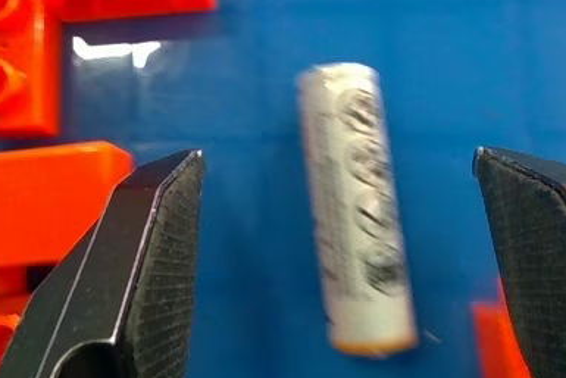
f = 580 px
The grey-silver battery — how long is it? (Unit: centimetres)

Around 5.4 centimetres.

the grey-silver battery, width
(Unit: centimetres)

Around 1.6 centimetres.

